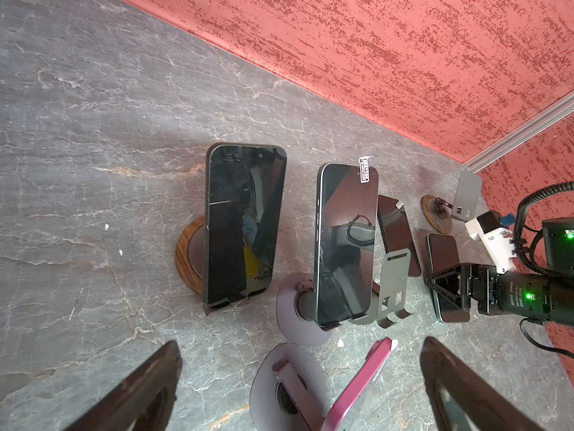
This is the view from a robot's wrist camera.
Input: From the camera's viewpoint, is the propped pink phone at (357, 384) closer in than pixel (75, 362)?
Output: yes
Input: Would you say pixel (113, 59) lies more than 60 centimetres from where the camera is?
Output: no
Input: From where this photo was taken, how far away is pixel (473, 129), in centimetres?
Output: 68 centimetres
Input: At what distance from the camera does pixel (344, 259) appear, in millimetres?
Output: 235 millimetres
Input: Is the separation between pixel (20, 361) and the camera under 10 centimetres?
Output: no
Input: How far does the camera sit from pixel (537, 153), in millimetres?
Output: 649 millimetres
